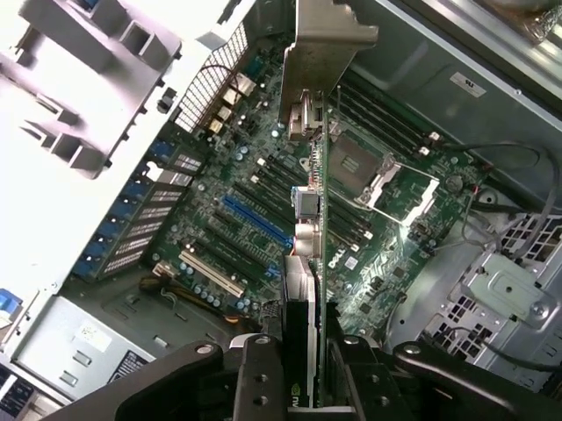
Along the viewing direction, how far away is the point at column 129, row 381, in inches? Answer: 3.3 in
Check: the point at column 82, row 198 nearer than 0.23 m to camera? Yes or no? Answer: no
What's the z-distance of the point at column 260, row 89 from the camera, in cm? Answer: 40.1 cm
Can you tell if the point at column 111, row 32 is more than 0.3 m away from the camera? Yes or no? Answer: yes
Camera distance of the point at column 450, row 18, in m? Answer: 0.251 m
